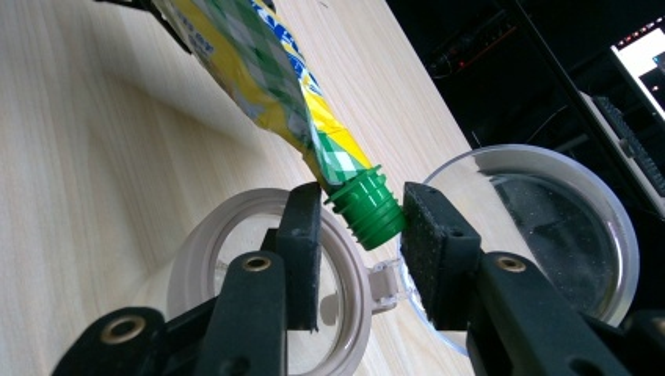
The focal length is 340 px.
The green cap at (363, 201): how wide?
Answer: Roughly 1.7 centimetres
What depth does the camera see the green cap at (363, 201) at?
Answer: Roughly 10.5 centimetres
